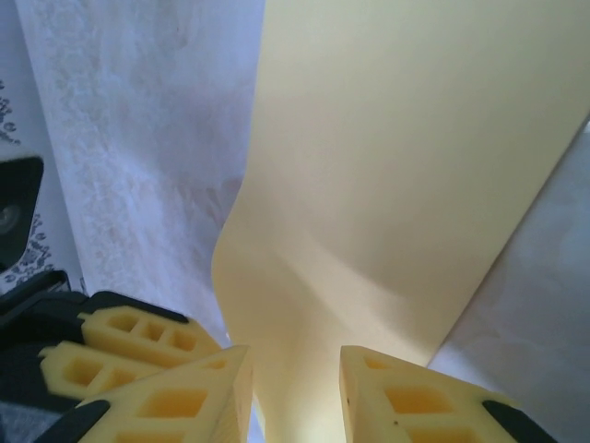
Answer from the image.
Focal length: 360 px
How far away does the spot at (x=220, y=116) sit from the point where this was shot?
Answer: 15.1 cm
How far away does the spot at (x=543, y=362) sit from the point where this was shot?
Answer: 7.7 cm
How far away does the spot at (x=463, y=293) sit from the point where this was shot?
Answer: 8.7 cm
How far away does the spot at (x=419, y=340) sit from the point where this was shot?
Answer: 10.0 cm
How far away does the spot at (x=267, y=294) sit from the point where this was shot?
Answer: 15.5 cm
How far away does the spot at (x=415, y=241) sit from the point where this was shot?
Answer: 9.4 cm
